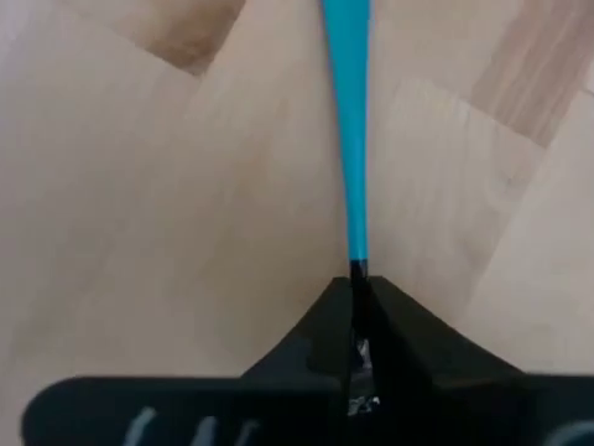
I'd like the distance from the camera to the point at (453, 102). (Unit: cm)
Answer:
It's roughly 10.8 cm from the lens.
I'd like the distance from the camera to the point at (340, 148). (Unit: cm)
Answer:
It's roughly 10.6 cm from the lens.
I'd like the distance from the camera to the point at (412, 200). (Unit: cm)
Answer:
It's roughly 10.7 cm from the lens.
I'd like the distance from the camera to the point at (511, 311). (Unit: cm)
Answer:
It's roughly 11.0 cm from the lens.
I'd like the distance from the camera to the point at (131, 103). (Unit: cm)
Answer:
It's roughly 10.2 cm from the lens.
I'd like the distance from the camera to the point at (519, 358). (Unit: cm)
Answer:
It's roughly 11.0 cm from the lens.
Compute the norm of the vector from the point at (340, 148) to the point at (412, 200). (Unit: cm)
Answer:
Around 2.4 cm.
